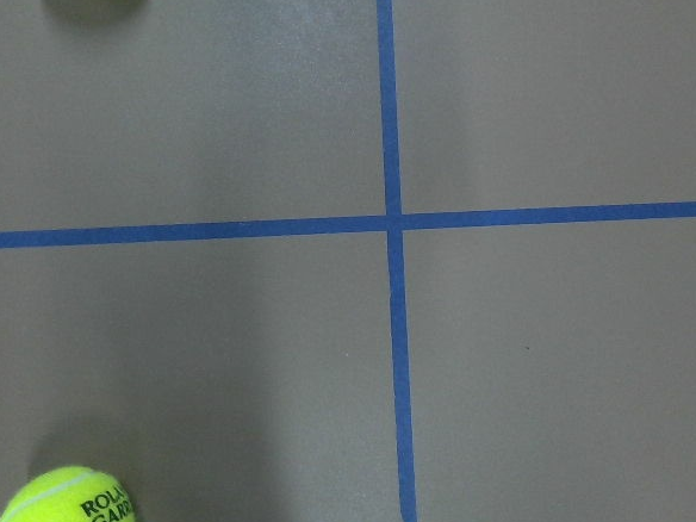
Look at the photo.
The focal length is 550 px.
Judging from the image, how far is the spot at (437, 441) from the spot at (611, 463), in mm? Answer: Roughly 114mm
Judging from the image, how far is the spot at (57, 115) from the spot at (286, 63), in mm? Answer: Roughly 145mm
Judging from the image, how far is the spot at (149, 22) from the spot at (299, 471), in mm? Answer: Roughly 296mm
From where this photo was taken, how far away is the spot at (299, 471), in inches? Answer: Roughly 13.5in
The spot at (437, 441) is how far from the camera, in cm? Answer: Roughly 34.7cm
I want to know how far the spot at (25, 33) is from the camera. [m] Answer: Roughly 0.342m
